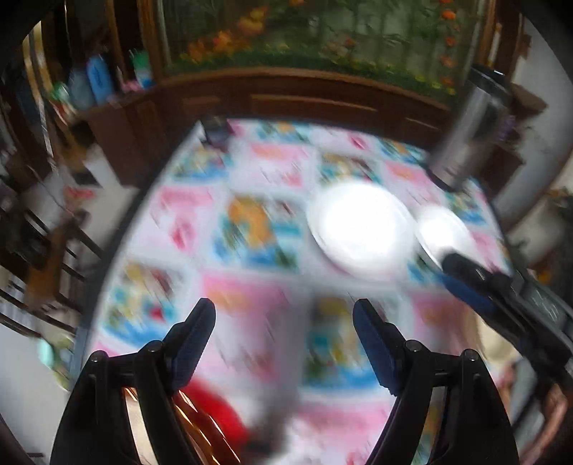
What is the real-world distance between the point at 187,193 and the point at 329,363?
1.116ft

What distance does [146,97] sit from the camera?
2.906 ft

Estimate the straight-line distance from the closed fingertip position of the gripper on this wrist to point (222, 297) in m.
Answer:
0.153

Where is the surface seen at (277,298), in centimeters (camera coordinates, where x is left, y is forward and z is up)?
(0.7, 26.1, -6.8)

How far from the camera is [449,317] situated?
24.0 centimetres

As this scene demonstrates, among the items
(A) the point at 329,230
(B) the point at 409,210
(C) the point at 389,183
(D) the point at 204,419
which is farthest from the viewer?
(C) the point at 389,183

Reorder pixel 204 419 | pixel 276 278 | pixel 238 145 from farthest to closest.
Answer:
pixel 238 145
pixel 276 278
pixel 204 419

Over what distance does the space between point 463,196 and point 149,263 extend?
636mm

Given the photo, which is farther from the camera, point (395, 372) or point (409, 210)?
point (409, 210)

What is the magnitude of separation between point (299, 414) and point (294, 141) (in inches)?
18.81

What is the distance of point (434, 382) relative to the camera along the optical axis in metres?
0.055

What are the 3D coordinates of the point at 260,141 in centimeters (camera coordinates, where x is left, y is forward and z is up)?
(5.0, 43.6, 21.5)

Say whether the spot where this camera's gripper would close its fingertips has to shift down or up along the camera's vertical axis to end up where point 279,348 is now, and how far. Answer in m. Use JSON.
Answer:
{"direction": "down", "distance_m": 0.085}

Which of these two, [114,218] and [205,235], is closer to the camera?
[205,235]

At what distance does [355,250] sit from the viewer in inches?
11.70

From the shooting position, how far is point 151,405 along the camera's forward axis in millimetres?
41

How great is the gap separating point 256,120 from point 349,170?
0.901 feet

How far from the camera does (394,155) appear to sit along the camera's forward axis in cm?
43.2

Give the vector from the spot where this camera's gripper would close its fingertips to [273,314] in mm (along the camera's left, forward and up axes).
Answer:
(12, 120, -50)

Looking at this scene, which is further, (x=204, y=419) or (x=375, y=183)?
(x=375, y=183)

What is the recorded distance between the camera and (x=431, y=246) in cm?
30.2

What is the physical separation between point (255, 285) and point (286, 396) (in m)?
0.141

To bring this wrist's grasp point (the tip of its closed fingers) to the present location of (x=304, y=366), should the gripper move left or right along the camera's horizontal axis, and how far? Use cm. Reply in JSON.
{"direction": "right", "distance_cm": 2.3}

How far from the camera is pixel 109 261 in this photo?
10.98 inches

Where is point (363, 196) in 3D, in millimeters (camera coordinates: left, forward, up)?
(-116, 304, 67)

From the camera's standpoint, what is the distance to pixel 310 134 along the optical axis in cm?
45.4

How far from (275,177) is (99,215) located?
66.09 inches
